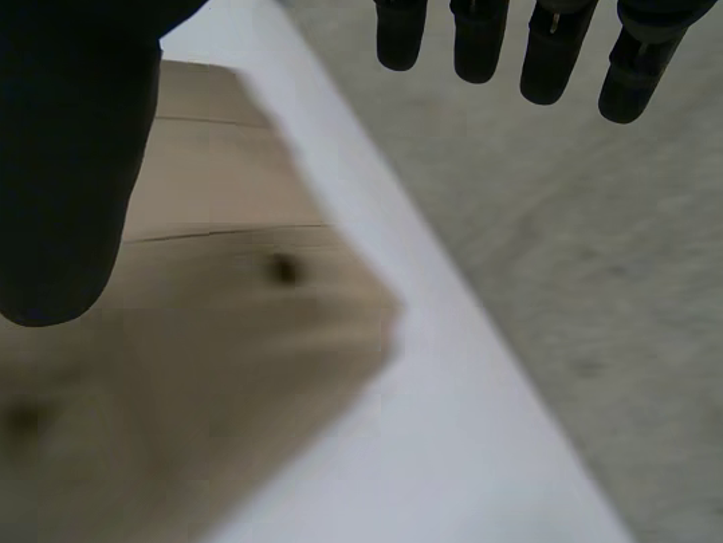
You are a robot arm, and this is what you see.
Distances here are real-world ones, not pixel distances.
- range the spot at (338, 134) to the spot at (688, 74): 41.5 centimeters
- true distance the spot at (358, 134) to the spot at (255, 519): 61.6 centimeters
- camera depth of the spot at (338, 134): 68.3 centimeters
